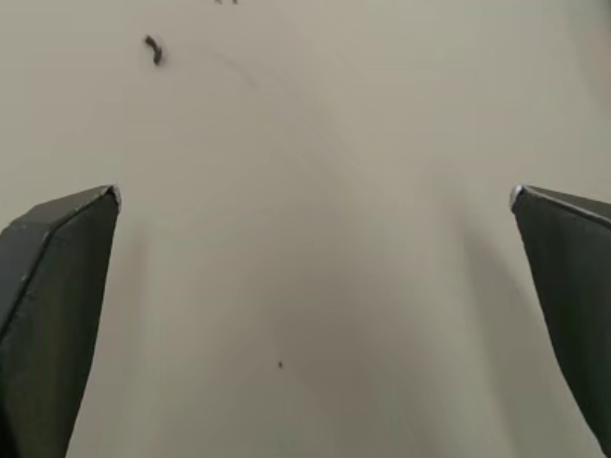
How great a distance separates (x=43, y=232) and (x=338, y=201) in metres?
0.080

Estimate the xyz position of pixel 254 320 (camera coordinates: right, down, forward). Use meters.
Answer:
(-0.011, 0.019, 0.126)

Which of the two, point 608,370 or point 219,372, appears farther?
point 219,372

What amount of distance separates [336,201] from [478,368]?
0.154 ft

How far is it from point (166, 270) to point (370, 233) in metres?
0.046

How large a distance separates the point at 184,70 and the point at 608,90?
4.58 inches

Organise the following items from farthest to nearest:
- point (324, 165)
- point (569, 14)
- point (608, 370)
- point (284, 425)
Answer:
point (569, 14)
point (324, 165)
point (284, 425)
point (608, 370)

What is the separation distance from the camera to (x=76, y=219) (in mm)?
81

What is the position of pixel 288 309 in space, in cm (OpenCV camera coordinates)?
(-0.4, 1.7, 12.8)

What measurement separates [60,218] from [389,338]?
0.073 metres

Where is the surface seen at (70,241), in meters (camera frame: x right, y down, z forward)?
(-0.031, 0.002, 0.078)

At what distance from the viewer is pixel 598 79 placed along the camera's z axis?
0.552ft

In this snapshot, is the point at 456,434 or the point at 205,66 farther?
the point at 205,66

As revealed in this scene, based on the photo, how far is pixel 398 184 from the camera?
0.478 feet

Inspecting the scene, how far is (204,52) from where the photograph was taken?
0.551 ft

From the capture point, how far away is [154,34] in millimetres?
172

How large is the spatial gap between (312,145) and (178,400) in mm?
70

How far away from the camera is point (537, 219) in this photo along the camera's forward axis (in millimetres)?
102

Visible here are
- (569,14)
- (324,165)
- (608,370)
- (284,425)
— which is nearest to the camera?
(608,370)

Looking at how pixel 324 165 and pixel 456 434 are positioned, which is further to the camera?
pixel 324 165

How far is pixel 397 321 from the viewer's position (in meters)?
0.128

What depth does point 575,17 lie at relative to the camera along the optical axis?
0.181 meters

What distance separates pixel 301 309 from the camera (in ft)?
0.420
